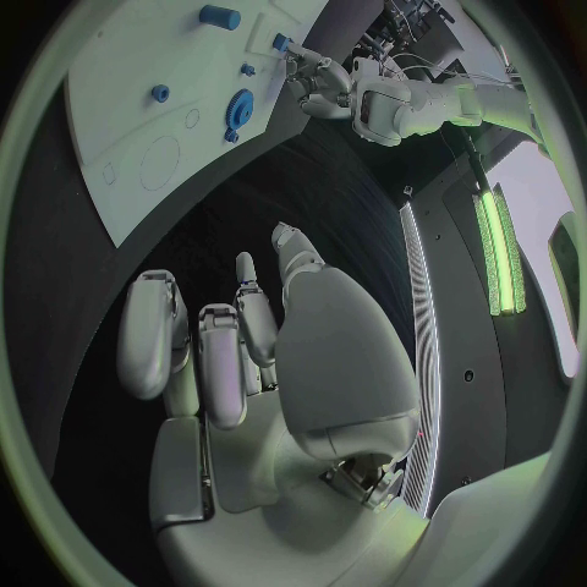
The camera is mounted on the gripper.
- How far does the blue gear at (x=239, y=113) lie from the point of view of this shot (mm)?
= 198
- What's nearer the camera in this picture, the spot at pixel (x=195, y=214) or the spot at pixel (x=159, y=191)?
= spot at pixel (x=159, y=191)
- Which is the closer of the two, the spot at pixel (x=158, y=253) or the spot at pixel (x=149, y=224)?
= spot at pixel (x=149, y=224)
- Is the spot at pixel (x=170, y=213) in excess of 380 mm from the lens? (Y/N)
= N
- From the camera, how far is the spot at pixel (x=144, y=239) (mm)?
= 198
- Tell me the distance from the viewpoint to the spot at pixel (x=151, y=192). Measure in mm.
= 160
